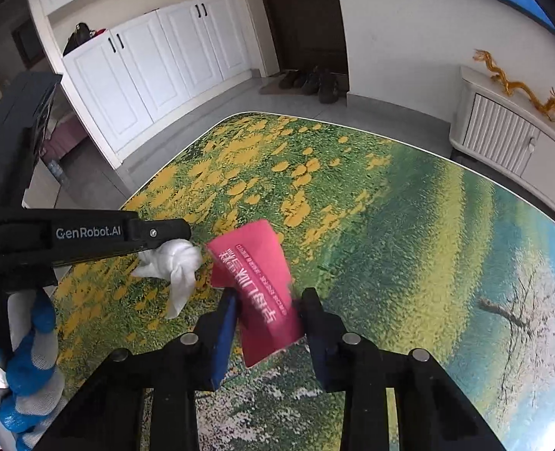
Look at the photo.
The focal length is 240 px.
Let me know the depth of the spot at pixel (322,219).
6.3 in

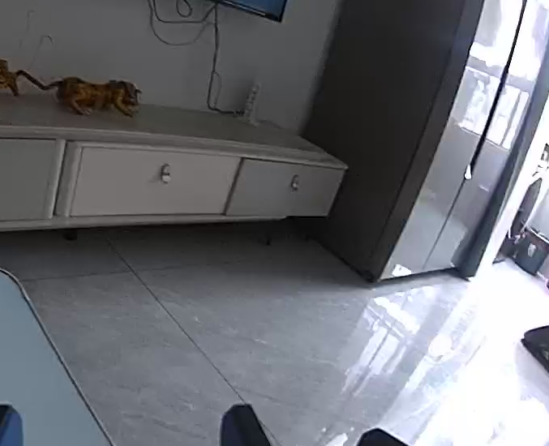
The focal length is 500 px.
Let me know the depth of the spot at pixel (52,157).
45.6 in

